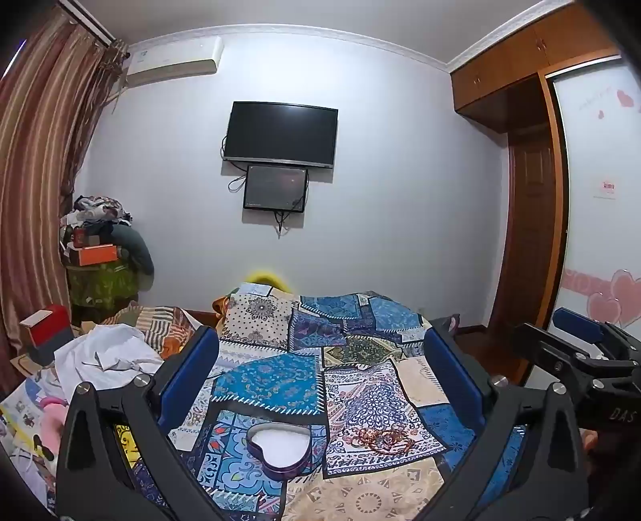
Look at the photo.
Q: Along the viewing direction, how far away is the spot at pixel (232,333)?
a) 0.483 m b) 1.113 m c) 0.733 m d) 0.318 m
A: c)
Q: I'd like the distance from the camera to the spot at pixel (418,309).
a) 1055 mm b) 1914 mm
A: b)
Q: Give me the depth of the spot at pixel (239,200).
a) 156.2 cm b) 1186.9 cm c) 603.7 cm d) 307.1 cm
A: a)
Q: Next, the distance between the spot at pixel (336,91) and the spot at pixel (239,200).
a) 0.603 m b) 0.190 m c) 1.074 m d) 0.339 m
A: c)
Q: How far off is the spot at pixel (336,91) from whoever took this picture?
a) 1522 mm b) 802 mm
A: a)
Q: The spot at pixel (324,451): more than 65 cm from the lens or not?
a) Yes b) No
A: b)
